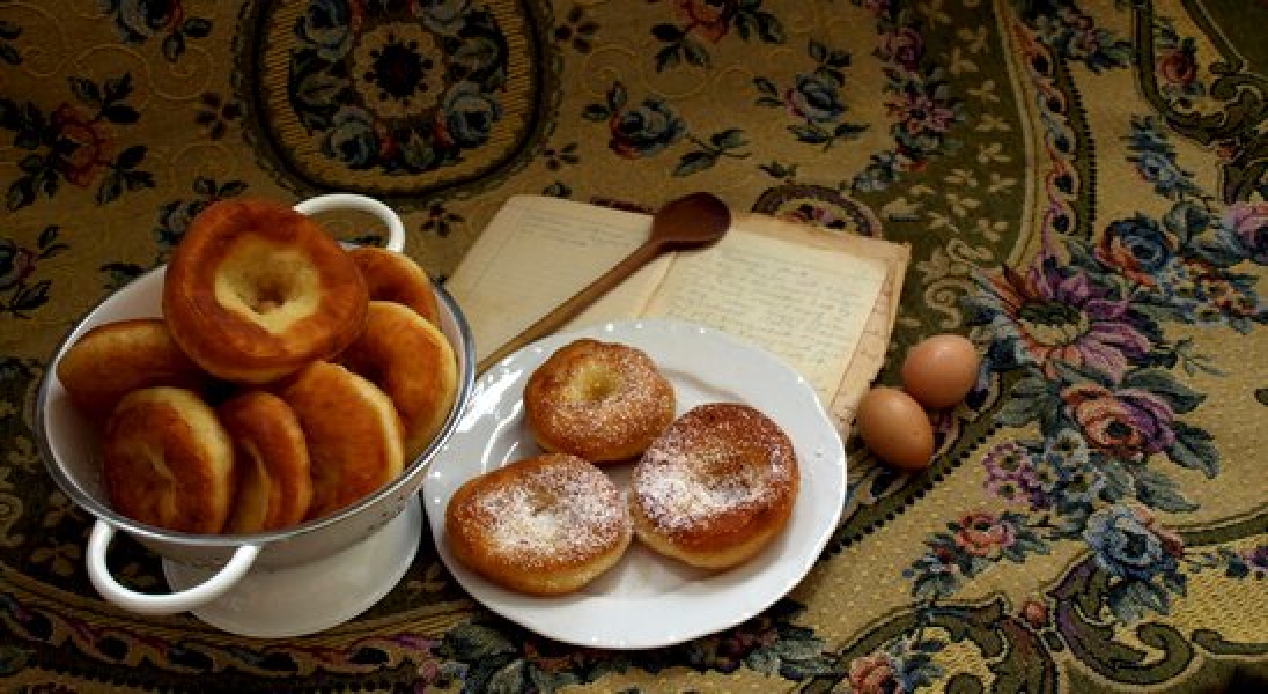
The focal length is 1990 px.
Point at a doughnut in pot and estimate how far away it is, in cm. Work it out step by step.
Location: (260, 292)
Opposite edges: (165, 278), (364, 308)
Size in the image = sqrt((364 - 165)^2 + (308 - 278)^2) = 201 px
Actual size ≈ 11.6 cm
Depth = focal length * actual size / size in the image = 1990 * 11.6 / 201 = 114.8 cm
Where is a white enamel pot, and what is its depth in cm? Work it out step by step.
Location: (220, 551)
Opposite edges: (96, 514), (470, 352)
Size in the image = sqrt((470 - 96)^2 + (514 - 352)^2) = 408 px
Actual size ≈ 23.5 cm
Depth = focal length * actual size / size in the image = 1990 * 23.5 / 408 = 114.6 cm
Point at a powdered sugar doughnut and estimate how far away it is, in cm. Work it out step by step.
Location: (540, 523)
Opposite edges: (445, 526), (628, 521)
Size in the image = sqrt((628 - 445)^2 + (526 - 521)^2) = 183 px
Actual size ≈ 11.1 cm
Depth = focal length * actual size / size in the image = 1990 * 11.1 / 183 = 120.7 cm
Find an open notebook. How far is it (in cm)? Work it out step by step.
Location: (704, 288)
Opposite edges: (463, 260), (894, 315)
Size in the image = sqrt((894 - 463)^2 + (315 - 260)^2) = 434 px
Actual size ≈ 31.6 cm
Depth = focal length * actual size / size in the image = 1990 * 31.6 / 434 = 144.9 cm
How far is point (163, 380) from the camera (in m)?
1.159
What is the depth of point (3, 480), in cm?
130.2
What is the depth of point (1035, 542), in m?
1.248
